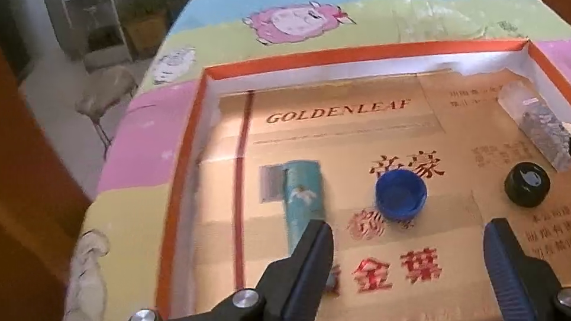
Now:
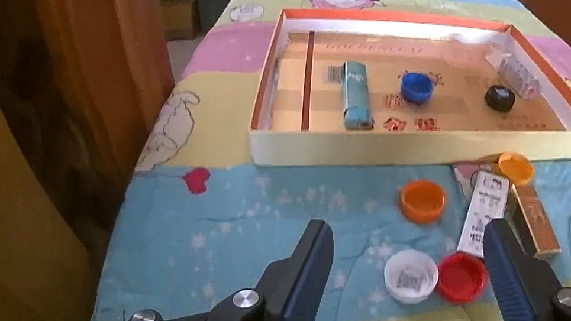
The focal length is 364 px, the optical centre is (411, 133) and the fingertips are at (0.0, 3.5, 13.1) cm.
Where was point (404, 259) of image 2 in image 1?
out of view
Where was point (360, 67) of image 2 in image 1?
[311, 168]
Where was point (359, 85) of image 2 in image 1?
[309, 212]
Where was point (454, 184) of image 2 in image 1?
out of view
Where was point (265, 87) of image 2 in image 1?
[178, 225]
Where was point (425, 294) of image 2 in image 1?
out of view
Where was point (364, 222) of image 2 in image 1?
out of view
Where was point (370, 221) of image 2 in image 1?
out of view
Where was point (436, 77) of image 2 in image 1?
[430, 161]
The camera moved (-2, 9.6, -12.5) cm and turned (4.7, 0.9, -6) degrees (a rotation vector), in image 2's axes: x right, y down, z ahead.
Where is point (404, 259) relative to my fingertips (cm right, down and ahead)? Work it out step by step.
Same point in image 1: out of view, so can't triangulate
Estimated depth ≈ 20.2 cm
Right of the camera ≈ -0.4 cm
Down from the camera ≈ 7.3 cm
From the fingertips = (right, down, depth) - fingertips = (-0.4, 7.3, 20.2) - (0.0, 3.5, 13.1) = (-0.4, 3.8, 7.1) cm
Between the fingers? no
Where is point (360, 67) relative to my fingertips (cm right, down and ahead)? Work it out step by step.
Same point in image 1: (311, 168)
Lens distortion: small
With the camera's turn undone = (311, 168) rotated by (-4.7, -0.9, 6) degrees = (299, 187)
Parallax in y = 187 - 67 = 120 px
Pixels from centre = 187 - 133 = 54 px
Depth = (focal length × move down - pixels from centre × move ahead) / parallax = (364 × 9.6 - 54 × (-12.5)) / 120 = (3494.4 - (-675)) / 120 = 4169.4 / 120 = 34.7 cm
Right of the camera ≈ -4.9 cm
Down from the camera ≈ -6.5 cm
From the fingertips = (right, down, depth) - fingertips = (-4.9, -6.5, 34.7) - (0.0, 3.5, 13.1) = (-4.9, -10.0, 21.6) cm
Between the fingers? no
